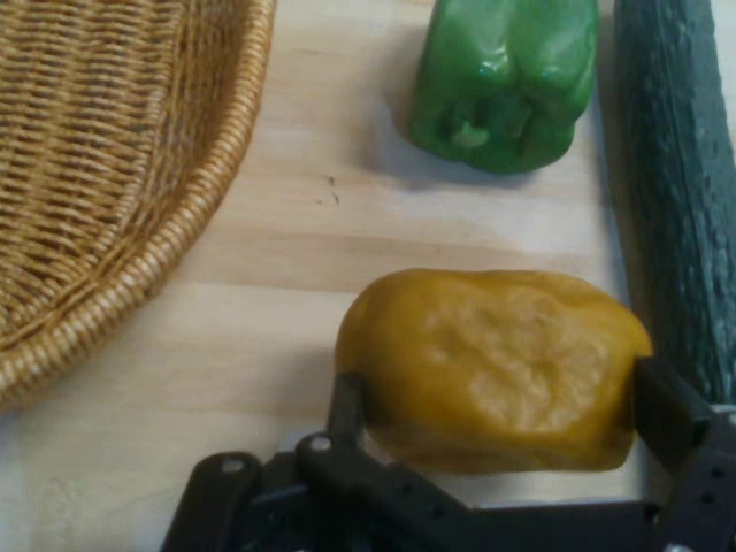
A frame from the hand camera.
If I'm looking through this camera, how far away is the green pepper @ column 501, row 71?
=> 25.0 centimeters
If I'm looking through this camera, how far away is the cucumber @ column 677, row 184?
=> 26.6 centimeters
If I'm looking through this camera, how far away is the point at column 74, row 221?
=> 25.7 centimeters
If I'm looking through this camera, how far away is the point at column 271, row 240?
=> 27.2 centimeters
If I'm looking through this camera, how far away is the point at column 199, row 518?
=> 11.0 centimeters
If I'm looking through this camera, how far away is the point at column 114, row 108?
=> 27.5 centimeters
